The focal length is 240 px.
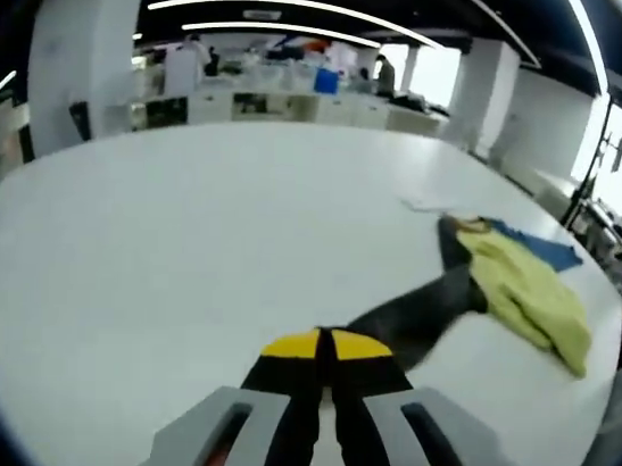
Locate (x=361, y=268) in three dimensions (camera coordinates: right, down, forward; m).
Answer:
(0.062, 0.044, 0.293)

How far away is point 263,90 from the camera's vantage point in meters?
1.810

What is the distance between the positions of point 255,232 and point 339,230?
0.120 meters

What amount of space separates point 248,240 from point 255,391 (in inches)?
10.05

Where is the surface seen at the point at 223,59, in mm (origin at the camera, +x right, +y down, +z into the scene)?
(-2264, -4322, 4631)

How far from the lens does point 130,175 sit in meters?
0.416

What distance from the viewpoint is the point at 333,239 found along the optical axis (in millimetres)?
332

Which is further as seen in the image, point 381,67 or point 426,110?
point 381,67

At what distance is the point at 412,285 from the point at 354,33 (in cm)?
719.3

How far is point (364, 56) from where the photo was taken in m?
5.026

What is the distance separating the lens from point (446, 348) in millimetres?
207

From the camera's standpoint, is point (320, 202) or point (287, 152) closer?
point (320, 202)

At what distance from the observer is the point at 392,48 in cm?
483.8

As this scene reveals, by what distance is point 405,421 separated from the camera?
47mm

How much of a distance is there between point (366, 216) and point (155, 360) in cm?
35.4

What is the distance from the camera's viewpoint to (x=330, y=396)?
0.165 meters

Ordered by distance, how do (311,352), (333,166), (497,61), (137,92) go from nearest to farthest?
1. (311,352)
2. (333,166)
3. (137,92)
4. (497,61)

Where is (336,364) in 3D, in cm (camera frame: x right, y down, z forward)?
(0.9, 5.0, 8.1)

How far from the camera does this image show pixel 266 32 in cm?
465.7

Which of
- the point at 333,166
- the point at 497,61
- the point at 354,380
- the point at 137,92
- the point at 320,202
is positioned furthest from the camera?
the point at 497,61

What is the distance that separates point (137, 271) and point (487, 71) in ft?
16.223

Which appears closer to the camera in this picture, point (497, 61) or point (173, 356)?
point (173, 356)

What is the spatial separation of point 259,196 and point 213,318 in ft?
0.774
